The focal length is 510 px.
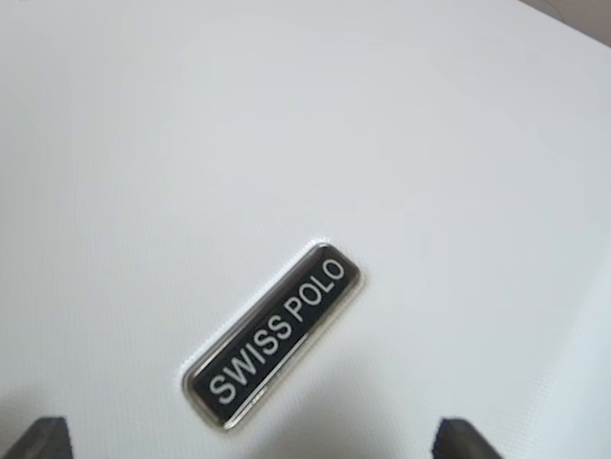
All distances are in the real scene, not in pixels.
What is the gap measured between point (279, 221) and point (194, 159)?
0.032 metres

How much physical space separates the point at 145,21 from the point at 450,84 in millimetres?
118

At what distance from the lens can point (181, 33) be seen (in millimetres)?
183

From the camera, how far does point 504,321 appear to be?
0.142m

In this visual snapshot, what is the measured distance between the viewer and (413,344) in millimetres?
134

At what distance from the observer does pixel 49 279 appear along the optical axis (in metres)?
0.122

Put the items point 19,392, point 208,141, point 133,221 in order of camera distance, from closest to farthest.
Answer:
point 19,392 → point 133,221 → point 208,141

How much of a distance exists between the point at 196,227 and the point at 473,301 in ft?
0.246

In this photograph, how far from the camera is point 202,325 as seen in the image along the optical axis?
12.5 cm

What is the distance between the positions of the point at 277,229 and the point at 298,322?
0.025 meters

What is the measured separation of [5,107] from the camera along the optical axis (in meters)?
0.147

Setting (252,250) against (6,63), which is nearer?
(252,250)

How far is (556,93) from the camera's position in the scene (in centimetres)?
20.3

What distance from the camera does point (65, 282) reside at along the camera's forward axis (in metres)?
0.122

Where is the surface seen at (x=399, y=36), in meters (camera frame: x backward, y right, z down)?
(-0.207, 0.038, -0.075)

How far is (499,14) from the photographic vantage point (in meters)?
0.233

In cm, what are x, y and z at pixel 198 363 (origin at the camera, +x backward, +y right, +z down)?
(-12.1, -2.5, 2.8)

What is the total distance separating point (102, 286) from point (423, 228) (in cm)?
8.8

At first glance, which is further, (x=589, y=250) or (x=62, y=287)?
(x=589, y=250)

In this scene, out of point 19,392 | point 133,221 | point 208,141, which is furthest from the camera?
point 208,141

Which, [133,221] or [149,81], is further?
[149,81]

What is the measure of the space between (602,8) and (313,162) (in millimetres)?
622

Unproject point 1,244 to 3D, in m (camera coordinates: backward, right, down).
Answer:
(-0.124, -0.077, 0.004)
